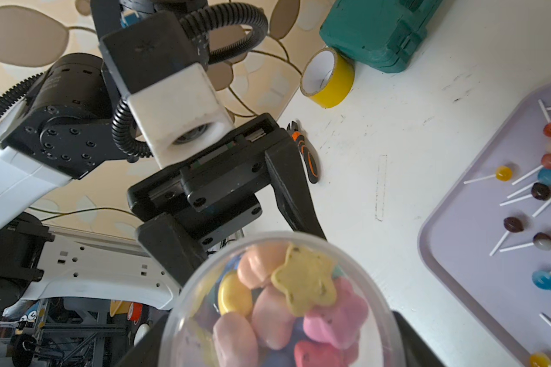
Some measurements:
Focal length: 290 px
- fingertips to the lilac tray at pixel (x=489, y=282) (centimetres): 29.0
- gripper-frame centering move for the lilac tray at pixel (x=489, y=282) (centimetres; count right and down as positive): [21.0, 13.5]
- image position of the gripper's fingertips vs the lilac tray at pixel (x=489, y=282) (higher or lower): lower
